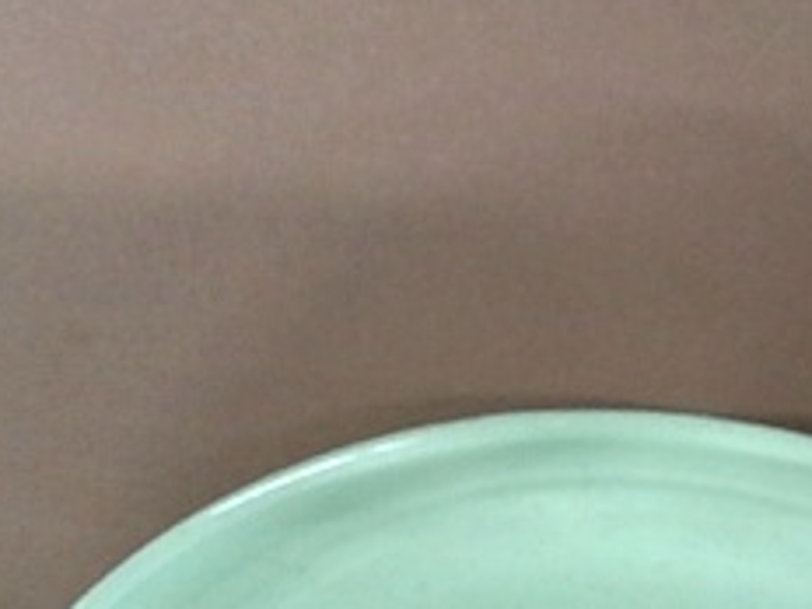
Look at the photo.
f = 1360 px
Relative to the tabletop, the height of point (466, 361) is 0.0 inches.
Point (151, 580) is 1.1 inches above the tabletop.
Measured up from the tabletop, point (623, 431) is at 1.1 inches.
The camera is 7.0 inches above the tabletop.
